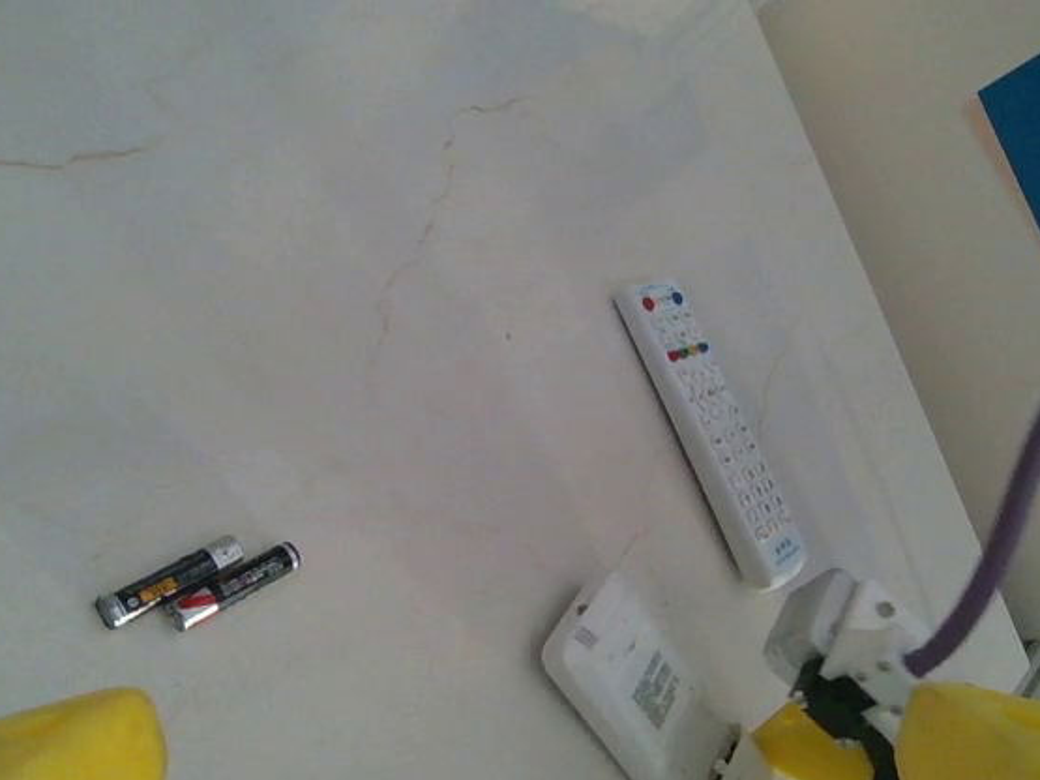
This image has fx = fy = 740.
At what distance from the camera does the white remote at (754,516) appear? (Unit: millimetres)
about 392 millimetres
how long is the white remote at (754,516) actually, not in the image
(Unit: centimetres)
about 18 centimetres
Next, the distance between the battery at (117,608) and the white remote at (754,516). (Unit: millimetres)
about 303 millimetres
